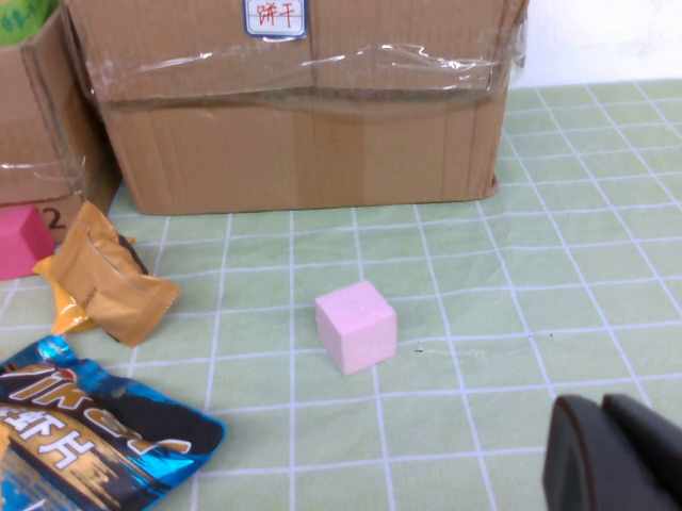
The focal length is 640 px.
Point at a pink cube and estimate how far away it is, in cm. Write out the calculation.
Pixel: (357, 325)
Edge pixels: (343, 288), (372, 364)
Span in pixels = sqrt((372 - 343)^2 + (364 - 288)^2) = 81 px
True span: about 4.9 cm
Depth = focal length * true span / span in pixels = 640 * 4.9 / 81 = 38.7 cm
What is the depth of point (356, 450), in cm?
34.2
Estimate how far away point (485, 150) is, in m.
0.485
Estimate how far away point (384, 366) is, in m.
0.387
